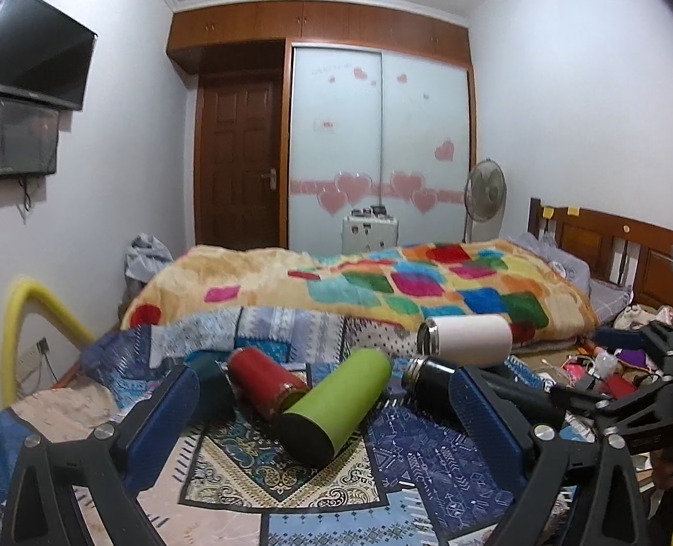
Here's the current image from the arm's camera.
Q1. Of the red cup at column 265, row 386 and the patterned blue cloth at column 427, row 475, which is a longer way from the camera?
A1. red cup

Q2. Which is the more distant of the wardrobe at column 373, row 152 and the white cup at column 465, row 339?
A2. wardrobe

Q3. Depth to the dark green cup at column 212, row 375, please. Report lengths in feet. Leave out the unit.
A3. 1.0

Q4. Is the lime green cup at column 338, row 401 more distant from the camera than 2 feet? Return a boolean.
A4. False

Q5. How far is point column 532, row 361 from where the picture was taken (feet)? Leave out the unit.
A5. 2.5

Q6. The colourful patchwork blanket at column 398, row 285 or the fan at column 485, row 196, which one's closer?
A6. colourful patchwork blanket

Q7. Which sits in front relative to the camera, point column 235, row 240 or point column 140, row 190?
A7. point column 140, row 190

